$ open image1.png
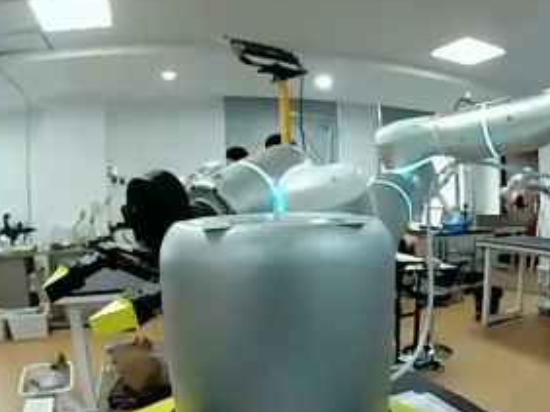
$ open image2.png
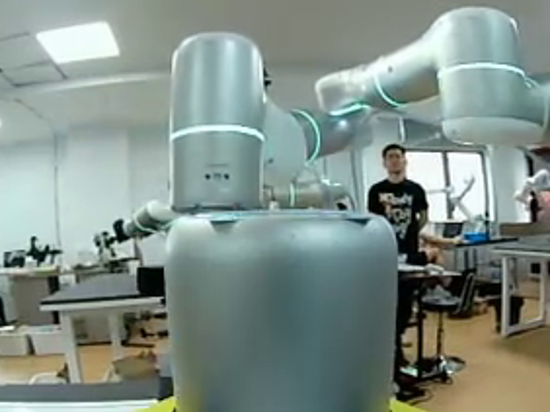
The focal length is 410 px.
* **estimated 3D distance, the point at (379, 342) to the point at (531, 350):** 3.2 m
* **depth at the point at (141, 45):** 3.3 m
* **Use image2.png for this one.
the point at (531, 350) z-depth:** 2.5 m
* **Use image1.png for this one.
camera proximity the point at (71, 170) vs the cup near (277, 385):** the cup near (277, 385)
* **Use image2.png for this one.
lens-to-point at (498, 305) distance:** 3.3 m
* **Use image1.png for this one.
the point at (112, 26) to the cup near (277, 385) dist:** 3.7 m
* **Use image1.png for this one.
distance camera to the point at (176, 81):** 4.5 m
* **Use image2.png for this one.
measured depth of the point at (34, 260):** 4.0 m
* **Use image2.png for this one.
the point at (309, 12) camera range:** 3.0 m
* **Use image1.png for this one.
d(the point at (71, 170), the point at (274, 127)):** 2.7 m
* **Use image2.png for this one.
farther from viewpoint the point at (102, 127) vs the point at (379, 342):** the point at (102, 127)
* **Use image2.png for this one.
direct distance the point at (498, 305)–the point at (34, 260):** 4.8 m
